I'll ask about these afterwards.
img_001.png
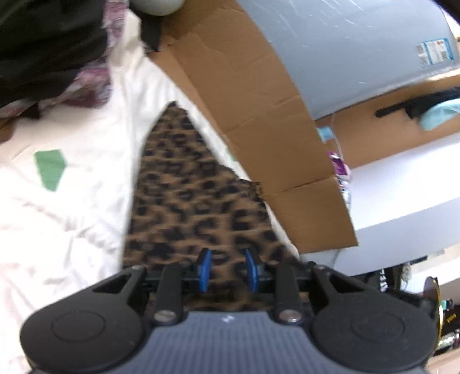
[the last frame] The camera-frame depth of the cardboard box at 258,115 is 42.6 cm.
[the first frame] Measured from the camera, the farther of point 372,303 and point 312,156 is point 312,156.
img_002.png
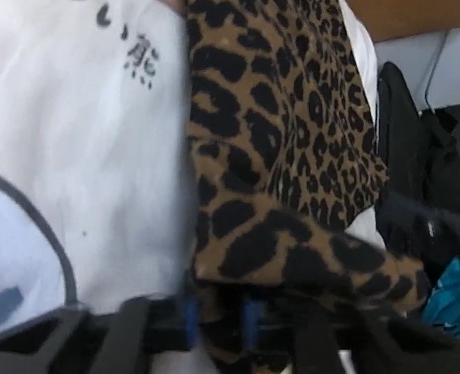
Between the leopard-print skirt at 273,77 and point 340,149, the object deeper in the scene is point 340,149.
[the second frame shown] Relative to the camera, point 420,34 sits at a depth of 47.6 cm.
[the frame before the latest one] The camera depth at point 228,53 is 37.5 cm.
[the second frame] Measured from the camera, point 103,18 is 14.0 cm away.
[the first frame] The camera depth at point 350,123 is 57.9 cm.
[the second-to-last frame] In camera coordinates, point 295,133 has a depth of 41.0 cm.
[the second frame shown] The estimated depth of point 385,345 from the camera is 7.2 cm.
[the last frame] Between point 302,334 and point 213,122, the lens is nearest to point 302,334.
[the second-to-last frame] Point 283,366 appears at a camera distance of 3.9 cm.
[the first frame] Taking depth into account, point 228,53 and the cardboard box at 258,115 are 15.4 cm apart.
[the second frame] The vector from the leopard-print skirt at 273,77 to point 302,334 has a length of 13.0 cm.
